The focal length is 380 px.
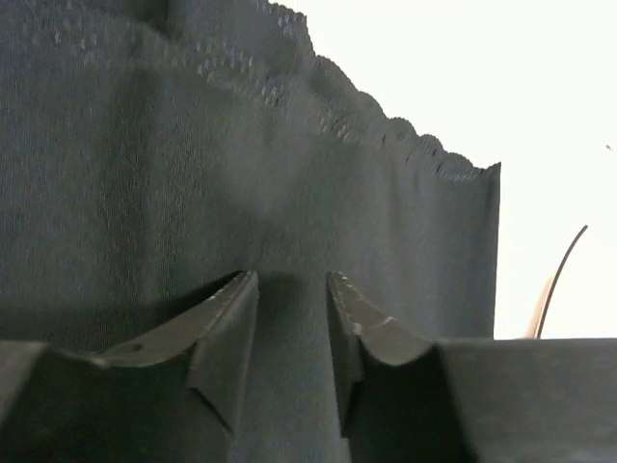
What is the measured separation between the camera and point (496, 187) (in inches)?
10.17

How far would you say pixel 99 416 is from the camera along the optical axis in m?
0.046

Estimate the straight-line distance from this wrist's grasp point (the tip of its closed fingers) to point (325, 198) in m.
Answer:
0.041

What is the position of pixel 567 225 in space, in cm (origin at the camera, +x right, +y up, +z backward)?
(28.1, 1.3, -41.0)

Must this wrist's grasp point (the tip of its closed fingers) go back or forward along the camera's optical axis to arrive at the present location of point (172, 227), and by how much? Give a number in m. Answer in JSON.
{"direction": "back", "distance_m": 0.023}

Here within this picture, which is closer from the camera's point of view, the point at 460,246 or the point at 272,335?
the point at 272,335

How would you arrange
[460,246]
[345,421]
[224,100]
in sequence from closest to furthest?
[345,421]
[224,100]
[460,246]

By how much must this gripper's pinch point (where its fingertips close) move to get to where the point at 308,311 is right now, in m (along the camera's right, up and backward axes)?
(0.005, -0.016, -0.014)

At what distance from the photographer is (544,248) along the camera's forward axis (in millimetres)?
367

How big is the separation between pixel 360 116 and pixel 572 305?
37.4 centimetres

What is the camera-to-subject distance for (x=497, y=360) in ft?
0.109

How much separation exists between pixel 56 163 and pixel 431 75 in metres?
0.231

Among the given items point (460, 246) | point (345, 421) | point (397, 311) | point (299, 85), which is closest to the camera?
point (345, 421)

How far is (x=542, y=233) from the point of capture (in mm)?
365

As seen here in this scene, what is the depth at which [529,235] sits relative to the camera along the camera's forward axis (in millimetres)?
347

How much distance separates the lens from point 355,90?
0.614 feet

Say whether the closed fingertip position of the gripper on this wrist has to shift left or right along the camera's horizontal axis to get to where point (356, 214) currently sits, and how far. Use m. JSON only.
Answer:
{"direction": "right", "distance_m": 0.027}

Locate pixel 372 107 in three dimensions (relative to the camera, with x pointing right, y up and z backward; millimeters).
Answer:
(32, 67, -195)

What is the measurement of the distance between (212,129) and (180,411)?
9.9 cm

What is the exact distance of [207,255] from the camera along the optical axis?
137mm

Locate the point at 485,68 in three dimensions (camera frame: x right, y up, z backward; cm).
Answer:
(14.0, 13.6, -30.1)

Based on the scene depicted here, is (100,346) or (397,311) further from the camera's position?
(397,311)

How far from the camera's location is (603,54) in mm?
344

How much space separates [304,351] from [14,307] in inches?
4.03

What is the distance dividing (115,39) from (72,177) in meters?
0.044

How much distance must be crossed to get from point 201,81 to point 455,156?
171 millimetres

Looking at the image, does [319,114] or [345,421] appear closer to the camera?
[345,421]
